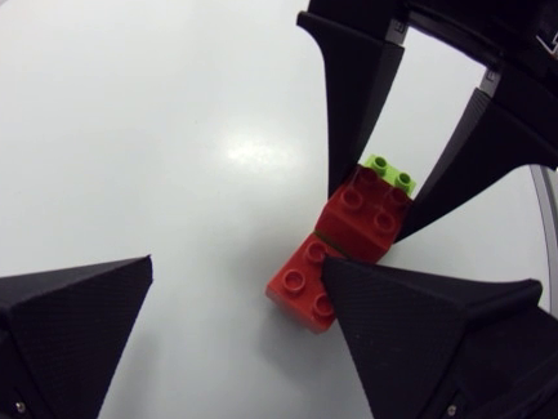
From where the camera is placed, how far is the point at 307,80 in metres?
0.219

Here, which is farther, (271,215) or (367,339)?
(271,215)

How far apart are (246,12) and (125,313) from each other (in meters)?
0.298

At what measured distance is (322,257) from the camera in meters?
0.123

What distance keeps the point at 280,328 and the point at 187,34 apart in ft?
0.827

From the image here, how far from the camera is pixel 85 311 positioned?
6.1 centimetres

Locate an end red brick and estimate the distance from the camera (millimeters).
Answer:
[303, 284], 117 millimeters

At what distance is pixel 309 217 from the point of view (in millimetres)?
169

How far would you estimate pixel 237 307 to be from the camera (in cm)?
14.2

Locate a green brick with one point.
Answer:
(388, 173)

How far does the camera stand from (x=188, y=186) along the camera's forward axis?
0.539 feet

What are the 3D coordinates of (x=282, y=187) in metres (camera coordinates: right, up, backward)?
(0.002, 0.013, -0.174)

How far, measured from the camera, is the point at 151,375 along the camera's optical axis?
119mm

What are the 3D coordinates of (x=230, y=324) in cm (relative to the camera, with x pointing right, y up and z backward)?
(-2.3, -5.8, -13.7)

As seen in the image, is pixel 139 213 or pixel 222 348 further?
pixel 139 213

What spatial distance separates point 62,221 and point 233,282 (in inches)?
4.30

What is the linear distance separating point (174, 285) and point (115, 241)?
4.2cm

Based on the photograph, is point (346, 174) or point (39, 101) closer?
point (346, 174)

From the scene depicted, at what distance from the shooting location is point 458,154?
81 millimetres
